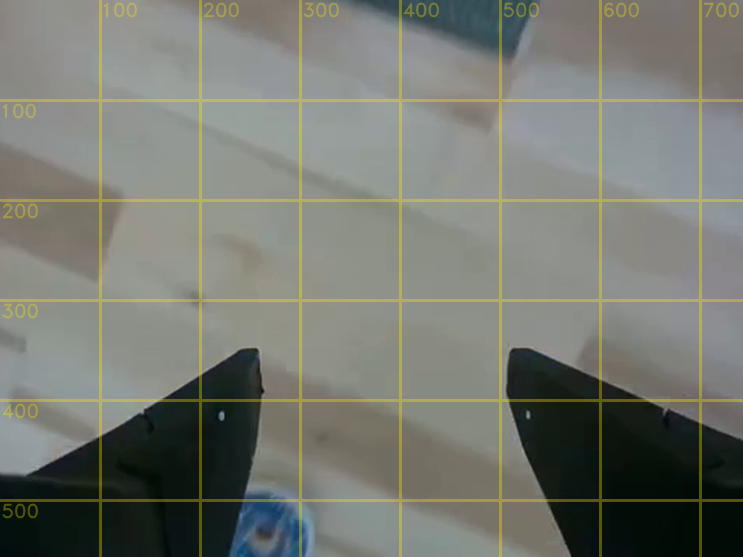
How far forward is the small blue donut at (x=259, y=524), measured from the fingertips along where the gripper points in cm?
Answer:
around 9.3 centimetres
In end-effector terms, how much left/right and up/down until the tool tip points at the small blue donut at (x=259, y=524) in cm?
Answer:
left by 4.9 centimetres / down by 14.2 centimetres
